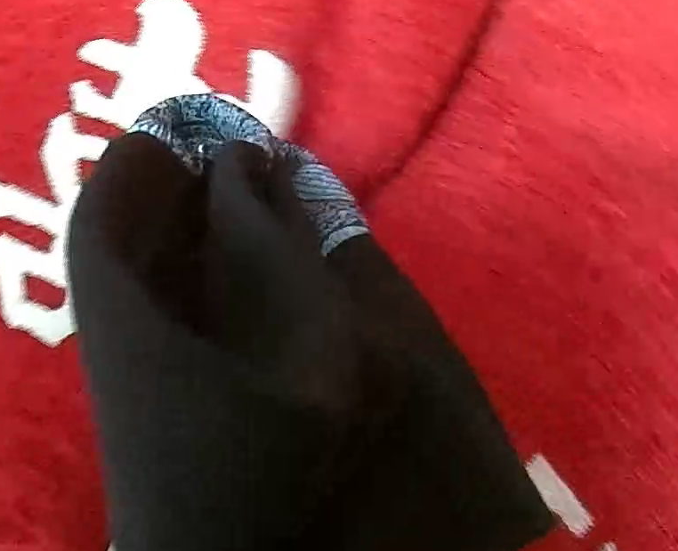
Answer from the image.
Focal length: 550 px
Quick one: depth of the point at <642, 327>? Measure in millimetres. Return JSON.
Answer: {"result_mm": 160}
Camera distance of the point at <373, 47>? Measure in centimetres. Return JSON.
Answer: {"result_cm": 23.0}
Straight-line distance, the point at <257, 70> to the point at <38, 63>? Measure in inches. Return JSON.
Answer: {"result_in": 3.9}
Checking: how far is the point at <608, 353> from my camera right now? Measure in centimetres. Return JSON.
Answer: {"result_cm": 16.4}
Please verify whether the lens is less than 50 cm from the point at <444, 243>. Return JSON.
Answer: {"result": true}
